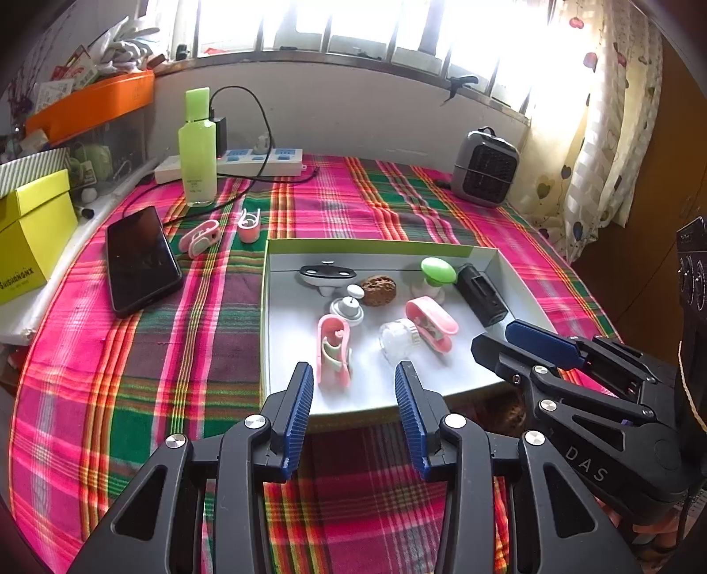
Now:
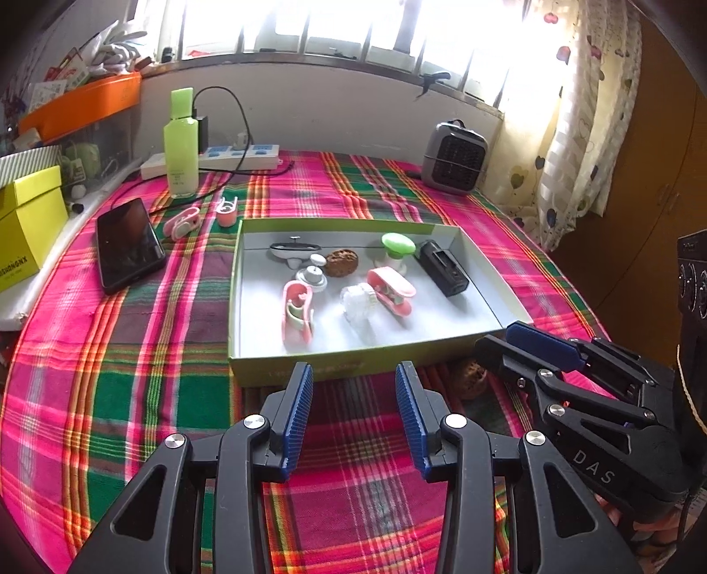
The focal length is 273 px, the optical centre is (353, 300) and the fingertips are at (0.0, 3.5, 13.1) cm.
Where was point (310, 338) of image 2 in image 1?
[349, 381]
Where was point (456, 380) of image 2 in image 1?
[497, 424]
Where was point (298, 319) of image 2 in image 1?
[334, 360]
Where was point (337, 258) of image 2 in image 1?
[374, 288]
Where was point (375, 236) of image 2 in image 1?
[411, 259]
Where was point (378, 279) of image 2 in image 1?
[418, 311]
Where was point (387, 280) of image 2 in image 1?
[428, 313]
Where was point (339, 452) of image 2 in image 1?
[377, 500]
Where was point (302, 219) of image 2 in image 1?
[332, 236]
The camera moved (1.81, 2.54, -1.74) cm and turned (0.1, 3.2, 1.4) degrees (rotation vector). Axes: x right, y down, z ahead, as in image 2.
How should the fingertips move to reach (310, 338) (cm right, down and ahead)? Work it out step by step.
Same point in image 1: (349, 381)
Lens distortion: small
Corrected for the turn = (349, 381) rotated by (-0.1, -3.2, -1.4) degrees = (336, 382)
Shift in y = 382 - 338 = 44 px
Pixels from centre = 382 - 300 = 82 px
Depth = (focal length * move down - pixels from centre * move ahead) / shift = (273 * 2.54 - 82 * (-1.74)) / 44 = (693.42 - (-142.68)) / 44 = 836.1 / 44 = 19.0 cm
Right of the camera = (x - centre x) * depth / focal length = (310 - 353) * 19.0 / 273 = -3.0 cm
Down from the camera = (y - centre y) * depth / focal length = (338 - 300) * 19.0 / 273 = 2.6 cm
Offset = (right, down, depth) - fingertips = (-3.0, 2.6, 19.0) - (0.0, 3.5, 13.1) = (-3.0, -0.9, 5.9) cm
If I closed now, would that point be between the fingertips? no
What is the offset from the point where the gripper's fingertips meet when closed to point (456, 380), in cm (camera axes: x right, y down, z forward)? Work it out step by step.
Same point in image 1: (497, 424)
Lens distortion: too large to triangulate
Depth by eye: about 17.3 cm
Right of the camera: about 7.1 cm
Down from the camera: about 5.5 cm
Offset = (right, down, depth) - fingertips = (7.1, 5.5, 17.3) - (0.0, 3.5, 13.1) = (7.1, 2.0, 4.2) cm
If I closed now, would that point be between the fingertips? no
